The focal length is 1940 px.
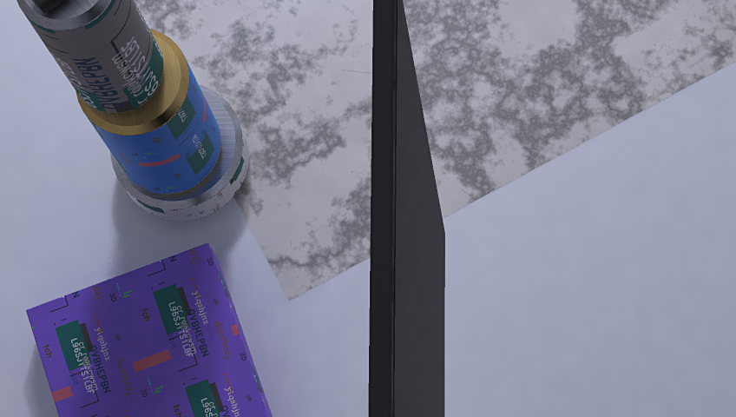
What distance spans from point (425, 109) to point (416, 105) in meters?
0.421

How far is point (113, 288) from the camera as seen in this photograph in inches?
47.17

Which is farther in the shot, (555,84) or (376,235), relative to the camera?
(555,84)

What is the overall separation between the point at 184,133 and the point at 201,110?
2.3cm

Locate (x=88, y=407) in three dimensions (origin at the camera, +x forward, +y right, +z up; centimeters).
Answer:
(117.8, -16.9, -12.1)

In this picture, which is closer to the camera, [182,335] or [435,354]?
[435,354]

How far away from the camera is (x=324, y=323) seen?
1218 mm

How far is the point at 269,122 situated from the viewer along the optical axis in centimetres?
125.9

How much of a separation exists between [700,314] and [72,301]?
38.8cm

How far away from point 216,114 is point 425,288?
378 mm

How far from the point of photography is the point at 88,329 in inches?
46.93

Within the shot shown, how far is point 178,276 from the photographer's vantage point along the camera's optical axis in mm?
1197

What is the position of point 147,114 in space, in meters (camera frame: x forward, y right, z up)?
(1.100, -0.125, 0.053)

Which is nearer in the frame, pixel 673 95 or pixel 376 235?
pixel 376 235

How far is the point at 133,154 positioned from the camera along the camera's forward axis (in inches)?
44.69

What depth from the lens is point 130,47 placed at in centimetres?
103.3

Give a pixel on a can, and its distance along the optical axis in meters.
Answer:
(163, 129), 1.108 meters

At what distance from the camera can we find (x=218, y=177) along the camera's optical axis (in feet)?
3.984
